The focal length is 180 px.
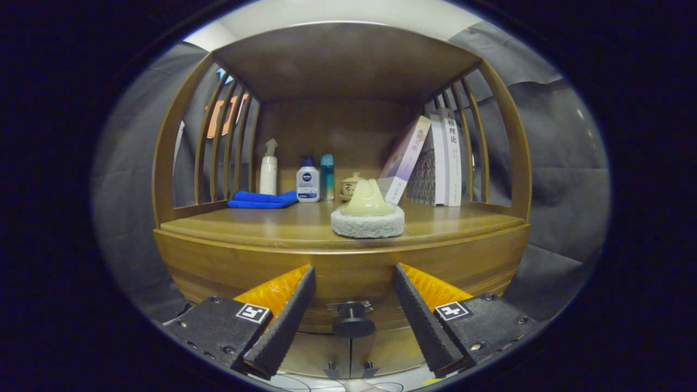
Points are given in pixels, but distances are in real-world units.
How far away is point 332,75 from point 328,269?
0.454 meters

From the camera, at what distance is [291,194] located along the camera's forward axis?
430 millimetres

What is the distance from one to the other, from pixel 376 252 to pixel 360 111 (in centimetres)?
47.2

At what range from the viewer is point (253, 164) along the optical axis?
43.6cm

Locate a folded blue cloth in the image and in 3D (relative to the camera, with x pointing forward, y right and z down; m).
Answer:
(261, 200), at (0.324, -0.188, 0.003)

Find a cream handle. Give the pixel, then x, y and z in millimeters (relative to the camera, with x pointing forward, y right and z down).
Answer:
(368, 212), at (158, 13, 14)

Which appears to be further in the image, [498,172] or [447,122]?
[498,172]

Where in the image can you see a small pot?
(350,187)

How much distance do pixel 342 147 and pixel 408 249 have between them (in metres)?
0.399

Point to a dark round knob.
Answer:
[353, 318]

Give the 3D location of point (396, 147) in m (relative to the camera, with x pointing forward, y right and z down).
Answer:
(0.433, 0.112, -0.155)

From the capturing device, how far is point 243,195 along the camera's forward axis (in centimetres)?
32.1

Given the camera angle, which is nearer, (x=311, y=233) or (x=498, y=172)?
(x=311, y=233)

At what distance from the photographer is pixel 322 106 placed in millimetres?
444

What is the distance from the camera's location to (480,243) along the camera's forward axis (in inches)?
5.68

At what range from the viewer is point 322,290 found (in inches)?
5.31

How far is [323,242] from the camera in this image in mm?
142

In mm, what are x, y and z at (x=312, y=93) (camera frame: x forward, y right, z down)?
(408, -119, -347)

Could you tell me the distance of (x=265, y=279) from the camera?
130 mm

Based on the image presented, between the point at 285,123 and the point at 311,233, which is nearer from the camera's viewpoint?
the point at 311,233

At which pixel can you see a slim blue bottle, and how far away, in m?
(326,177), 0.443 m

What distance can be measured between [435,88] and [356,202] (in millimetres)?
442

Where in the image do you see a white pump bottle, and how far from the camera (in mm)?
[268,174], 409 mm
